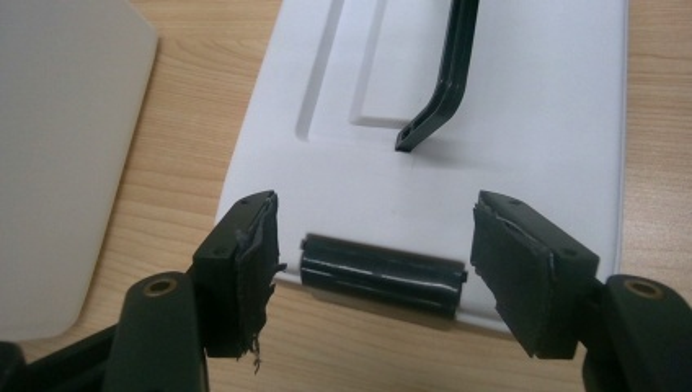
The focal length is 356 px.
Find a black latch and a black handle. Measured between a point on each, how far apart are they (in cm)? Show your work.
Black latch: pixel (384, 275), depth ~ 14.6 cm
Black handle: pixel (444, 84), depth ~ 12.3 cm
Gap across the image ~ 7.4 cm
Depth gap = 14.6 - 12.3 = 2.3 cm
Distance = sqrt(gap across the image**2 + depth gap**2) = sqrt(7.4**2 + 2.3**2) = 7.7 cm
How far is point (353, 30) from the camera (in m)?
0.194
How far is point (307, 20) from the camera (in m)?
0.200
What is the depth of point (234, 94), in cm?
23.3
